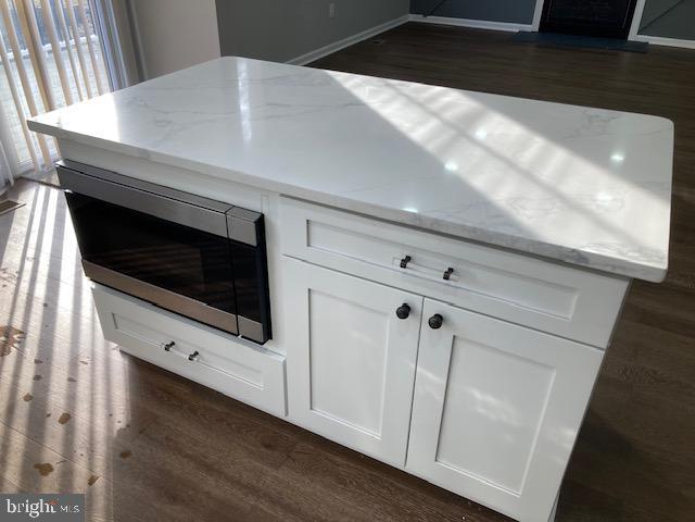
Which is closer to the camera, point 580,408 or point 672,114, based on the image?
point 580,408

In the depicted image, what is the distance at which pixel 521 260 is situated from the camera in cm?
105

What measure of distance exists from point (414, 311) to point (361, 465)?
638 millimetres

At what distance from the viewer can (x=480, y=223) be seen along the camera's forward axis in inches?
41.2

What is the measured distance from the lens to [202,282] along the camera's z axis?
1519 mm

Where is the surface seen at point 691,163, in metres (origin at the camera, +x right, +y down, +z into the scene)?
(2.17, -0.61, 3.48)

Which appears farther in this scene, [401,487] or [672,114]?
[672,114]

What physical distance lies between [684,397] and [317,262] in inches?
56.3

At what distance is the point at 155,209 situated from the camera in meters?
1.44

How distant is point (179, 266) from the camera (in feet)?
5.04

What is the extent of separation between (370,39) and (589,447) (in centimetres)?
568

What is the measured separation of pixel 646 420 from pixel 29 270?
2.52 metres

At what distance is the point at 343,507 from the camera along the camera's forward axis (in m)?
1.52

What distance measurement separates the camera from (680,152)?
3641mm

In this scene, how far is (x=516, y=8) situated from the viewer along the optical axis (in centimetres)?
668

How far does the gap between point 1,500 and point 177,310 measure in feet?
2.23

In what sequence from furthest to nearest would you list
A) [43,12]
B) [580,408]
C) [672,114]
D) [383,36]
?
[383,36] > [672,114] > [43,12] > [580,408]

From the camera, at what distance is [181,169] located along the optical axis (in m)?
1.38

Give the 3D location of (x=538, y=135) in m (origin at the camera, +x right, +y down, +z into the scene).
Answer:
(0.50, -0.33, 1.44)

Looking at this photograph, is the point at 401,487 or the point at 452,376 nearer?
the point at 452,376

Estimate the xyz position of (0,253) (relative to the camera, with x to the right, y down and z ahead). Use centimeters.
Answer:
(-161, -3, 256)

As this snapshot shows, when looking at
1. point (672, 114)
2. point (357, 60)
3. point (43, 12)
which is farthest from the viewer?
point (357, 60)

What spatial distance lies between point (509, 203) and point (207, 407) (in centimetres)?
120
